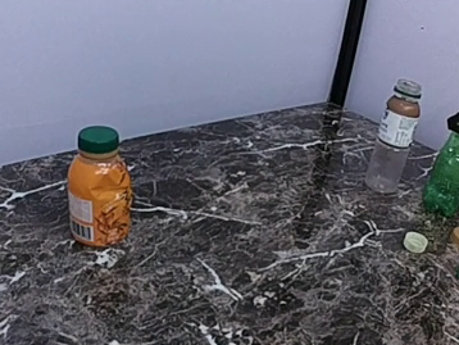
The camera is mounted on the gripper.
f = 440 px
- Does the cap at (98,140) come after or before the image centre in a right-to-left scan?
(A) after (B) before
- A
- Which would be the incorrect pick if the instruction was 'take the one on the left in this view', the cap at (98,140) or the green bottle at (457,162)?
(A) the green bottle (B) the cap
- A
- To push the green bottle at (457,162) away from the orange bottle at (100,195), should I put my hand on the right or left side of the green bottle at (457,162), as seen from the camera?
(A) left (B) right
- A
